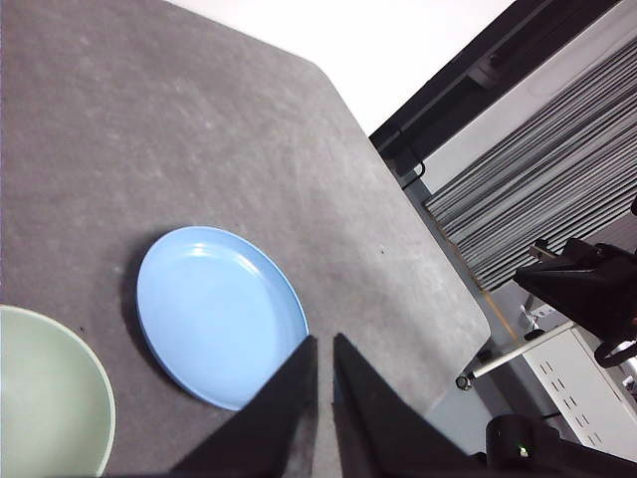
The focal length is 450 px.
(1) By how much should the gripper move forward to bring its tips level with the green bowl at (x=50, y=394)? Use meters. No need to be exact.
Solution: 0.15
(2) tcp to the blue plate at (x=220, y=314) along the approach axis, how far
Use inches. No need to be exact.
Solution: 12
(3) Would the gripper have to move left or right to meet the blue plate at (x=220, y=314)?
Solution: left
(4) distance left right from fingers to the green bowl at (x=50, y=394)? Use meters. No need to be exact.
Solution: 0.19 to the left
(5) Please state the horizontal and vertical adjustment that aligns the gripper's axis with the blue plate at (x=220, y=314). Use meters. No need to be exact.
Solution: 0.11 to the left / 0.16 down
